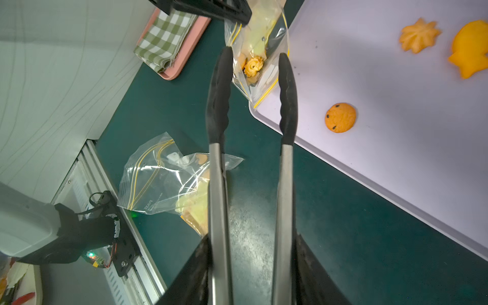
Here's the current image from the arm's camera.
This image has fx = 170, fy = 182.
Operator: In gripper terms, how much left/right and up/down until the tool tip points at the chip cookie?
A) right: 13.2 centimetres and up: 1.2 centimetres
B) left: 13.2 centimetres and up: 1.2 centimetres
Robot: A
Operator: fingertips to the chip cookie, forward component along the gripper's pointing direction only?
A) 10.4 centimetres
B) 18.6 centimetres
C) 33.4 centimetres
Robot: B
